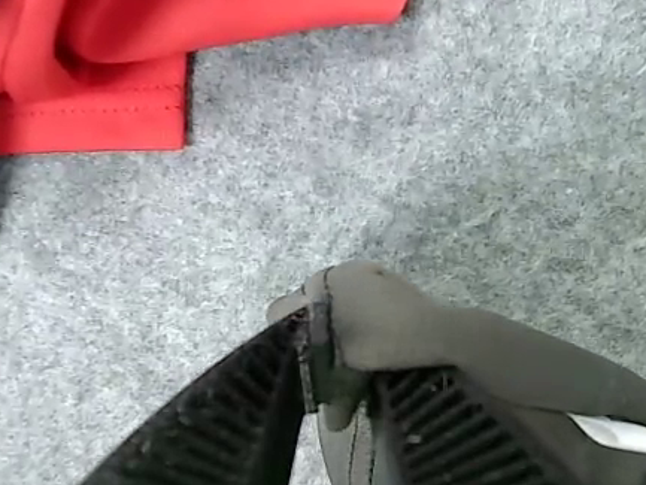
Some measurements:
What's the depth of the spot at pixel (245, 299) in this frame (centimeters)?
20.2 centimeters
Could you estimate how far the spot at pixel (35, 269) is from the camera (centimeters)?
20.6 centimeters
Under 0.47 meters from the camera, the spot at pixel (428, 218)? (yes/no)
yes
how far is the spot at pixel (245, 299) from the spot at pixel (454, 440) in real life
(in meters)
0.115 meters
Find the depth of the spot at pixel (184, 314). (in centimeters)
20.4 centimeters
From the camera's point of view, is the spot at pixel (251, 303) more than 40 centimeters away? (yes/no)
no
